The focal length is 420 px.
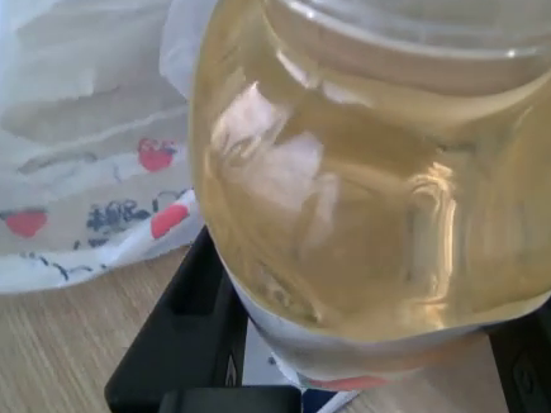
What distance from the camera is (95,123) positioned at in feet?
1.28

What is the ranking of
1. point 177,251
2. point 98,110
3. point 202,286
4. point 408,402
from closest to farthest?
point 202,286
point 408,402
point 177,251
point 98,110

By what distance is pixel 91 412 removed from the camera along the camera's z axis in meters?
0.25

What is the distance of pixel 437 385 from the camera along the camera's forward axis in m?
0.26

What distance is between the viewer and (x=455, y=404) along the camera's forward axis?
0.25 meters

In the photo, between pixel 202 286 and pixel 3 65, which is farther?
pixel 3 65

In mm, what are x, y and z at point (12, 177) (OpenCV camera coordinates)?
(-203, -22, 344)

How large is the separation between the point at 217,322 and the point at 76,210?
11.39 inches

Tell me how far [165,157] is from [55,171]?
0.09 metres

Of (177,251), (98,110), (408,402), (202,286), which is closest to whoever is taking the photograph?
(202,286)

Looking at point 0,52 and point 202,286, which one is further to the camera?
point 0,52

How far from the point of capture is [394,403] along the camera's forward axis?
253mm

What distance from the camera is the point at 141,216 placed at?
1.114ft

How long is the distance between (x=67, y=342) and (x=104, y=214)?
4.00 inches

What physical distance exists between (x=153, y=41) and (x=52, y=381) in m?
0.29

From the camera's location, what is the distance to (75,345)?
10.67 inches

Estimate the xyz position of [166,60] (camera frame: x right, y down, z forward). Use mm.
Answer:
(-101, -138, 405)

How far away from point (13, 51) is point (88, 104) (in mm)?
97

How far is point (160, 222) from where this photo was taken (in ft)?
0.91

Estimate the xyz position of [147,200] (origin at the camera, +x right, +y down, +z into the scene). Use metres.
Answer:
(-0.103, -0.005, 0.351)

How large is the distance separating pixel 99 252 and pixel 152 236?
32mm

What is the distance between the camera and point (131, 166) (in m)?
0.37
